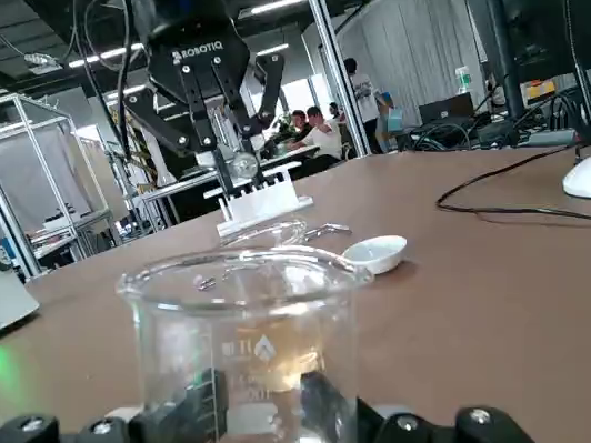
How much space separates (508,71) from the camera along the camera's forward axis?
1.108 m

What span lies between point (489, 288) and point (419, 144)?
3.050 feet

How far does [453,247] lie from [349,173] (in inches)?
31.18

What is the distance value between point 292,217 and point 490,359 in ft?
2.085

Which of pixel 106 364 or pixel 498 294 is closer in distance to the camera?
pixel 498 294

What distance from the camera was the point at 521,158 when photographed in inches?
28.37

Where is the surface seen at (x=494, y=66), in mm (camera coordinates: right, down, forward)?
(541, -422, 1165)

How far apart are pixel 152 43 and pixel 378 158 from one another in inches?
42.27

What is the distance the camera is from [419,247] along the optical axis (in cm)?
47.7

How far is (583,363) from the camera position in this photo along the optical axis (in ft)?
0.743

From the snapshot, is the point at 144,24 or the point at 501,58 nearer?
the point at 144,24

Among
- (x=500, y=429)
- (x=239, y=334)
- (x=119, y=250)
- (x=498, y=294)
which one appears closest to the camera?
(x=500, y=429)

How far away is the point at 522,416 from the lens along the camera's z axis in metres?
0.206

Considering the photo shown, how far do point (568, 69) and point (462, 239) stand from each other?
2.762 feet

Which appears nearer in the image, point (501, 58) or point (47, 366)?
point (47, 366)

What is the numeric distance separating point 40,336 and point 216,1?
54.4cm

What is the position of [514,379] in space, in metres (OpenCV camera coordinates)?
(0.119, 0.086, 0.232)

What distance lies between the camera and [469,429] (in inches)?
3.70

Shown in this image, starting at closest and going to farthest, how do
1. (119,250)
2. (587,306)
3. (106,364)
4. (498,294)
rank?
(587,306) → (498,294) → (106,364) → (119,250)

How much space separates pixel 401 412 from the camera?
0.108m

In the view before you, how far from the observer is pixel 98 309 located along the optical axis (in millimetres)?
672

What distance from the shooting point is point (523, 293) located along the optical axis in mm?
312

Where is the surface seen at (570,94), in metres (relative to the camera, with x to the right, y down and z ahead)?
(0.485, -0.223, 0.756)
